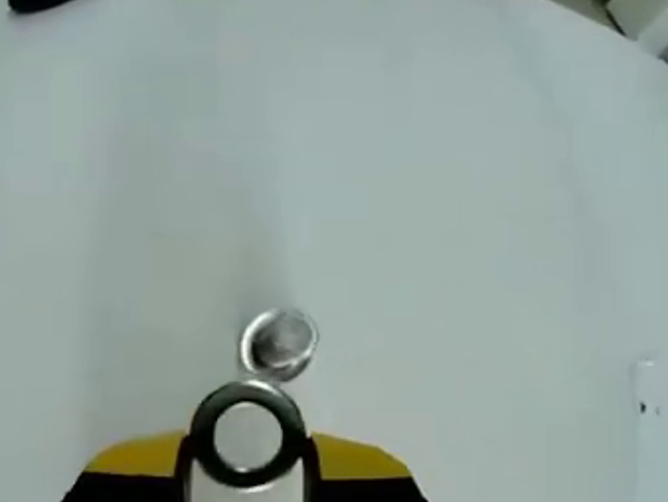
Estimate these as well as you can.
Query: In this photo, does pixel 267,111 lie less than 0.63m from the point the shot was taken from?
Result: Yep
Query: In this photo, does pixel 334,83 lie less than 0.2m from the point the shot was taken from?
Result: Nope
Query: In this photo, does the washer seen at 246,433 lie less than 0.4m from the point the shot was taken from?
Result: Yep
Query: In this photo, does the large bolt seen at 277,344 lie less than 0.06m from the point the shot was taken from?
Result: Nope
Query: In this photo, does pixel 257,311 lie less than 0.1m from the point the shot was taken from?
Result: Nope
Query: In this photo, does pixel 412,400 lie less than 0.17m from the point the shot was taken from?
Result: Nope
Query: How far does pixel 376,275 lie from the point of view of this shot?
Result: Pixel 376,275 appears at a camera distance of 0.240m.
